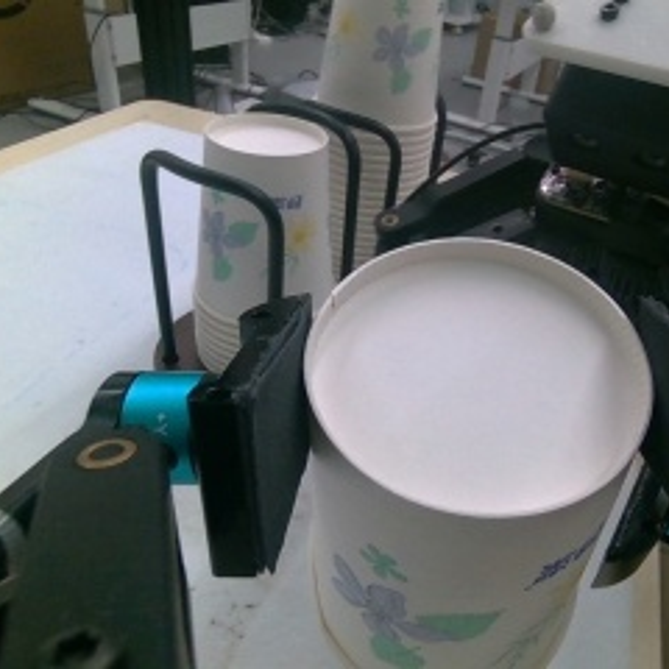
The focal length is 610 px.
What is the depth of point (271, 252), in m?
0.238
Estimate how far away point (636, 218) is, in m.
0.170
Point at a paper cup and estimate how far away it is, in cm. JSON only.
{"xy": [478, 363], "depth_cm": 9.0}
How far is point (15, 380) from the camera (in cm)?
30.5
